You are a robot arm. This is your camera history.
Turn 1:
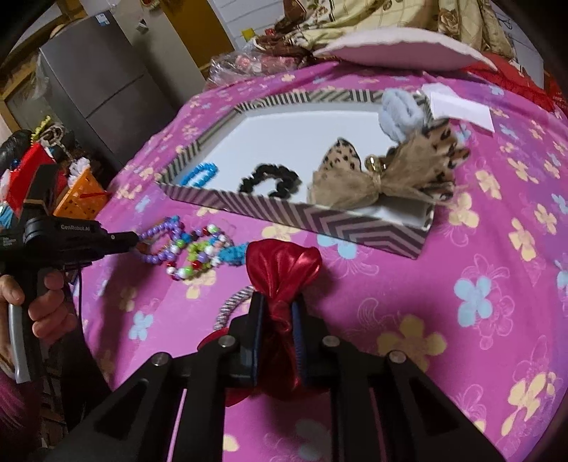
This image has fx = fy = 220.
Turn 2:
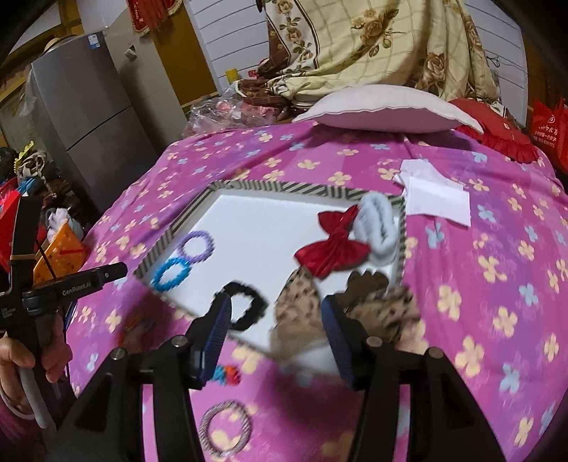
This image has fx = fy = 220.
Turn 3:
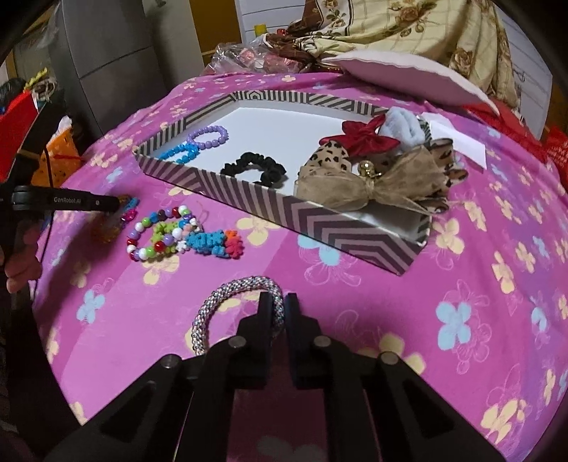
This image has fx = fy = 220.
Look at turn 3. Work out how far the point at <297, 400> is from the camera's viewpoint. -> 0.097 m, roughly.
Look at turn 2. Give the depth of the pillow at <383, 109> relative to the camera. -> Its depth is about 0.330 m.
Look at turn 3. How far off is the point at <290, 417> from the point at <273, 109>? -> 0.396 m
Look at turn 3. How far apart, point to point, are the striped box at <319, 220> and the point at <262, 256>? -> 0.049 m
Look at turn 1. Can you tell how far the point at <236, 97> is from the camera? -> Close to 0.541 m.
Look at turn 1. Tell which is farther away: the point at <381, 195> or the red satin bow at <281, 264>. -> The point at <381, 195> lies farther out.
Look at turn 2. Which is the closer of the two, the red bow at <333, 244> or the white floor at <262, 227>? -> Pretty sure it's the red bow.
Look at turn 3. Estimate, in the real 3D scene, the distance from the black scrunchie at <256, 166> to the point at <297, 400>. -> About 0.211 m, straight-line.
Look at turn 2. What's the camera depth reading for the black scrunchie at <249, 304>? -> Roughly 0.239 m.
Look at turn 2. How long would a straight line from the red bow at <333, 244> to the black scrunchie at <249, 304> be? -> Looks like 0.117 m.
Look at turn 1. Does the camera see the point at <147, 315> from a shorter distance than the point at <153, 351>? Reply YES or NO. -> NO
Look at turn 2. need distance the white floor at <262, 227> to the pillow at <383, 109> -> That's roughly 0.336 m.
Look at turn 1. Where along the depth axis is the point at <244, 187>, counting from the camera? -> The camera is 0.231 m from the point at <244, 187>.
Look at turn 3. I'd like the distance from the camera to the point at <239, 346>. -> 0.077 m from the camera.
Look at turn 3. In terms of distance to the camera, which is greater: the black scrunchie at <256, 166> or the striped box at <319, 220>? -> The black scrunchie, I'd say.
